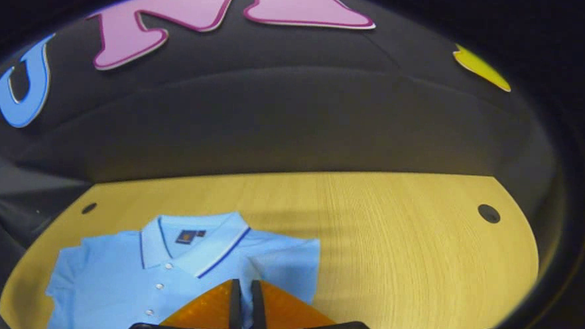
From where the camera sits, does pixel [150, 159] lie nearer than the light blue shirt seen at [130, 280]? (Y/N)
N
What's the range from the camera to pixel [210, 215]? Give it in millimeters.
roughly 284 mm
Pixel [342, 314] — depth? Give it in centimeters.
roughly 14.8 cm
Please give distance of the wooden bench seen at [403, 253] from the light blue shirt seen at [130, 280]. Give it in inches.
roughly 15.1 in
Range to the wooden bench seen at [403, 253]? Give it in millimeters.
roughly 220 mm
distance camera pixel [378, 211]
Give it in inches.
roughly 11.9 in
